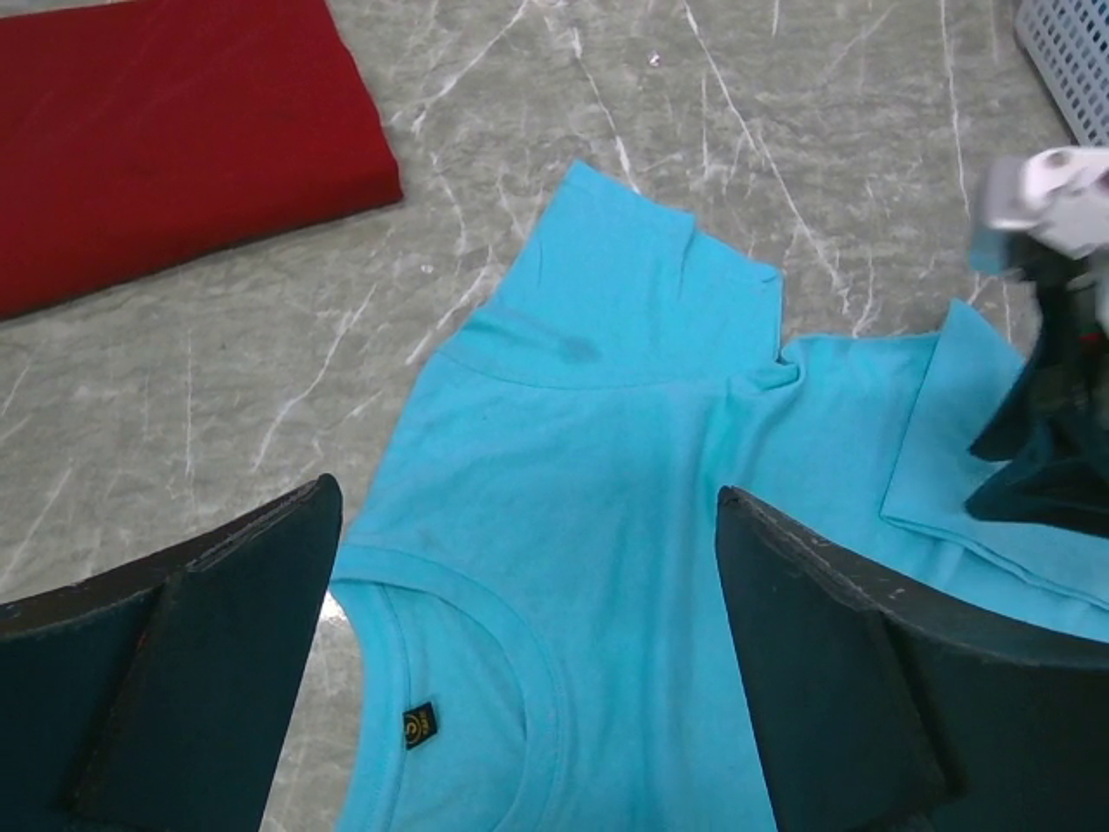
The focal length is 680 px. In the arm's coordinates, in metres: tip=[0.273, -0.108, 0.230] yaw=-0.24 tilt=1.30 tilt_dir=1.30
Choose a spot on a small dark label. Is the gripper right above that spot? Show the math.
Small dark label: pixel (421, 727)
Where the gripper would land: (486, 626)
Offset right in the image ≈ -0.028 m
Offset up in the image ≈ -0.048 m
Image right, in the arm's axes = (cos(yaw), sin(yaw)) = (cos(-0.24), sin(-0.24)) = (0.971, -0.238)
Image up, in the arm's axes = (-sin(yaw), cos(yaw)) = (0.238, 0.971)
Move = offset right · image right + offset up · image up = -0.028 · (0.971, -0.238) + (-0.048) · (0.238, 0.971) = (-0.039, -0.040) m
Goal = tip + move = (0.273, -0.108) + (-0.039, -0.040) = (0.234, -0.148) m
Distance to move = √((-0.039)² + (-0.040)²) = 0.056 m
Lined up (within 0.02 m)? 0.056 ≥ 0.02, so no
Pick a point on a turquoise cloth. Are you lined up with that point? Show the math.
Turquoise cloth: pixel (525, 585)
Where the gripper would land: (486, 626)
Offset right in the image ≈ 0.019 m
Offset up in the image ≈ 0.022 m
Image right, in the arm's axes = (cos(yaw), sin(yaw)) = (cos(-0.24), sin(-0.24)) = (0.971, -0.238)
Image up, in the arm's axes = (-sin(yaw), cos(yaw)) = (0.238, 0.971)
Move = offset right · image right + offset up · image up = 0.019 · (0.971, -0.238) + 0.022 · (0.238, 0.971) = (0.024, 0.017) m
Goal = tip + move = (0.273, -0.108) + (0.024, 0.017) = (0.297, -0.091) m
Distance to move = √(0.024² + 0.017²) = 0.029 m
Lined up (within 0.02 m)? 0.029 ≥ 0.02, so no
